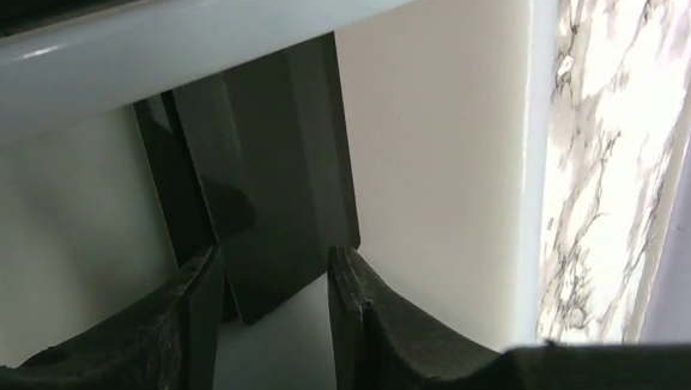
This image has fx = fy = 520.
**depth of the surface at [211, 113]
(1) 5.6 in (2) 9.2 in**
(1) 5.6 in

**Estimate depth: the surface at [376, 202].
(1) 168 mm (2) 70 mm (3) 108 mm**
(1) 168 mm

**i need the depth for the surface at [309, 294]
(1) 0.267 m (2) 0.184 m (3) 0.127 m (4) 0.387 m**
(2) 0.184 m

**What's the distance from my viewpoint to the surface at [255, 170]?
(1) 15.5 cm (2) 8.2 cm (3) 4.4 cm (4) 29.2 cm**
(1) 15.5 cm

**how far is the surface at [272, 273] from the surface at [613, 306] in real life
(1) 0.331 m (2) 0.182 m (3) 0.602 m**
(1) 0.331 m

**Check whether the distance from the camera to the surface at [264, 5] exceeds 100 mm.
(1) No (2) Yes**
(1) No

